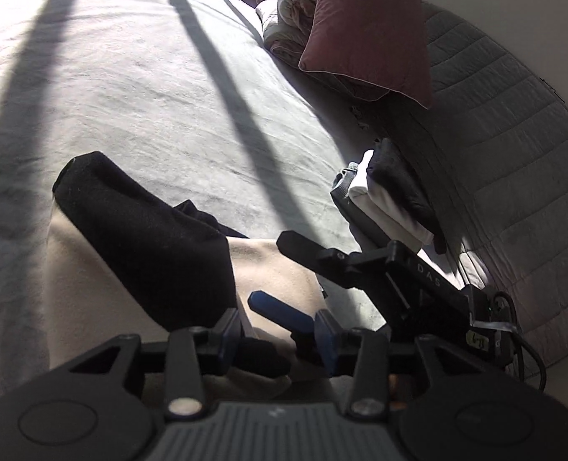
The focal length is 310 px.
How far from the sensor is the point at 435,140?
0.928 meters

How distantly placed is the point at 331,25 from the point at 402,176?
1.766ft

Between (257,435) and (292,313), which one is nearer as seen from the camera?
(257,435)

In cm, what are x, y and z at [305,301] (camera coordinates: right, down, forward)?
(2.1, 6.7, 29.1)

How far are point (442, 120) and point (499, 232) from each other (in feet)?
1.410

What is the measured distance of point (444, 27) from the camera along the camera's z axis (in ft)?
3.385

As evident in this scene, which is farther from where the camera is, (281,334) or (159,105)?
(159,105)

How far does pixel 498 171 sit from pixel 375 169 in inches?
23.04

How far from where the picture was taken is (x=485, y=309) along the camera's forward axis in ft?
0.656

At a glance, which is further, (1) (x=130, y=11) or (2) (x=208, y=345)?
(1) (x=130, y=11)

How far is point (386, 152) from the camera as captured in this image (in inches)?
20.60

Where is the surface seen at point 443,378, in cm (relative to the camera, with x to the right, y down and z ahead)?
(4.0, 3.7, 6.5)

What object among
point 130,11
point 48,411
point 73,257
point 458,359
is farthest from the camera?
point 130,11

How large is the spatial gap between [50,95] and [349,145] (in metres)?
0.659

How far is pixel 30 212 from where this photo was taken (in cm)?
18.1

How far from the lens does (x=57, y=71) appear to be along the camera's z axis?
270 mm

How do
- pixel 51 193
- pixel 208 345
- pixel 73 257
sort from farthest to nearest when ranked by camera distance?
pixel 51 193
pixel 73 257
pixel 208 345

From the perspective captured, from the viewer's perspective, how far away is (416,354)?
0.085m

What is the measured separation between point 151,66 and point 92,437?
0.498m

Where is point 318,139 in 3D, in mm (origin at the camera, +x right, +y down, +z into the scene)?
(73, -190, 635)

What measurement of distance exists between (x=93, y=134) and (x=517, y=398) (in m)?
0.357

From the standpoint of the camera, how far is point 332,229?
471 millimetres

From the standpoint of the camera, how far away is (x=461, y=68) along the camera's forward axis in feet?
3.112
